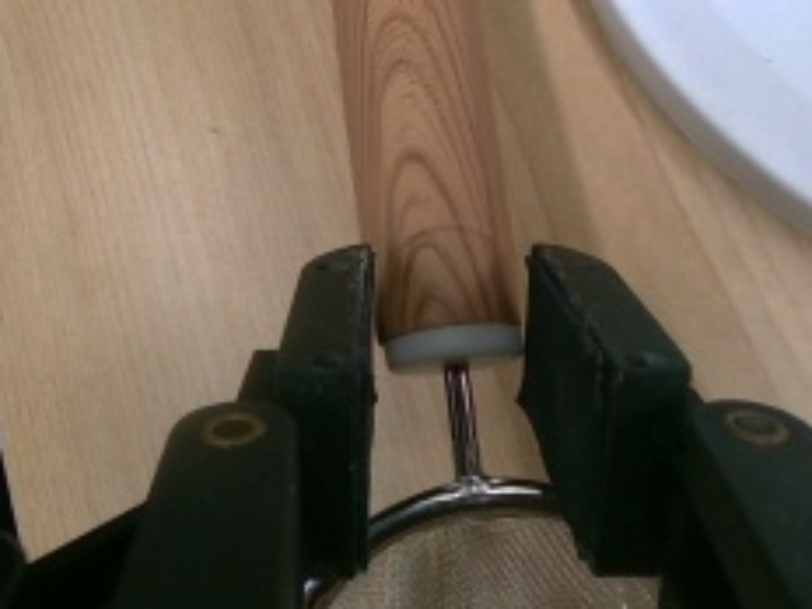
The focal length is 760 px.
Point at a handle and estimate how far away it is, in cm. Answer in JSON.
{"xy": [421, 127], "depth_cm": 12.1}
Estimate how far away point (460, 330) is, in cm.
9.5
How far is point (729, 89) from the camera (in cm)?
11.1
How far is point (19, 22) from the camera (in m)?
0.16
